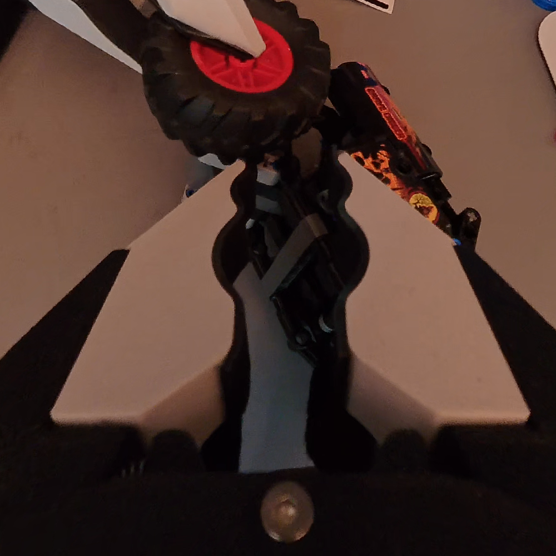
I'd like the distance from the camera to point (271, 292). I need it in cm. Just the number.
18.2
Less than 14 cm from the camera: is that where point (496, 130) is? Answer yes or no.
no
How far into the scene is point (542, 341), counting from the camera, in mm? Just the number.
76
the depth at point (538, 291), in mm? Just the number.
213
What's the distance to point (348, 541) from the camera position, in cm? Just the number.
5.3
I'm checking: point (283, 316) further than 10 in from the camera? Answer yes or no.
no
